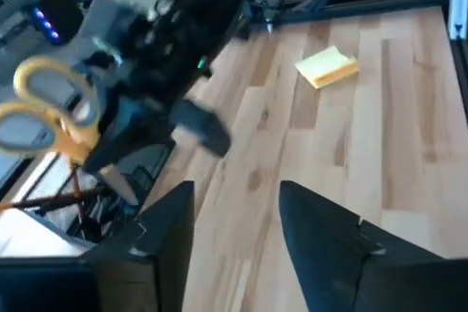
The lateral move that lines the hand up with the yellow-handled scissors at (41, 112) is fifteen centimetres to the left.
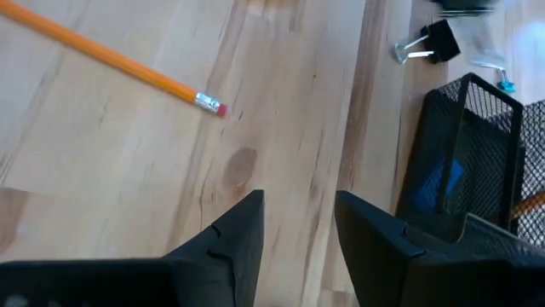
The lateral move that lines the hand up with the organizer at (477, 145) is fifteen centimetres to the right.
